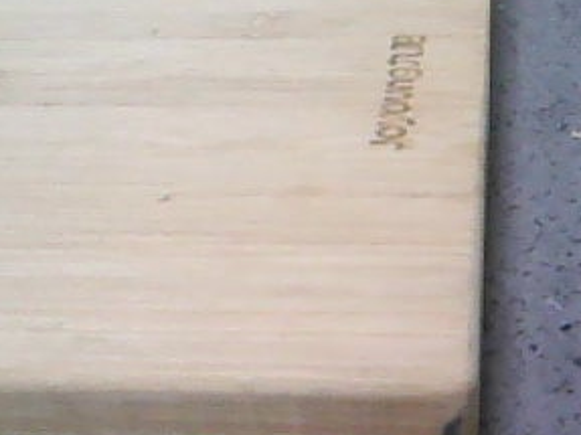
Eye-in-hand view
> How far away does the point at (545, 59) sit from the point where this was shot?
31.8 cm
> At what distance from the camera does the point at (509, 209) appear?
24.6 cm
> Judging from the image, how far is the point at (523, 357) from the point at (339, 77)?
11.3 cm
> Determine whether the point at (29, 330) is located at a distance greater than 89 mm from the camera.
Yes
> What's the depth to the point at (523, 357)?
19.9 cm
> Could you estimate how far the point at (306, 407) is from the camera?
18.1 cm
